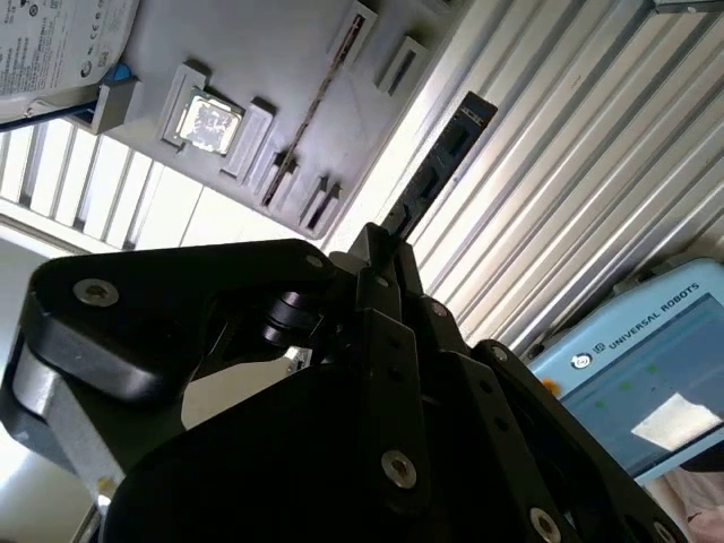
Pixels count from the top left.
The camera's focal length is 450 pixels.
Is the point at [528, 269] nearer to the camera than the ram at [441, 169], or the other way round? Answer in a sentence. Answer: Of the ram at [441, 169] and the point at [528, 269], the shallower in depth is the ram at [441, 169].
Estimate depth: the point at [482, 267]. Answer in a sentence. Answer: The depth of the point at [482, 267] is 37.3 cm.
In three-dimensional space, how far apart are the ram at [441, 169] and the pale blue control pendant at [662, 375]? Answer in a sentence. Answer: The ram at [441, 169] and the pale blue control pendant at [662, 375] are 36.7 cm apart.
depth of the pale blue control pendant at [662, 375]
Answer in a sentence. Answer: From the viewpoint of this photo, the pale blue control pendant at [662, 375] is 38.9 cm away.
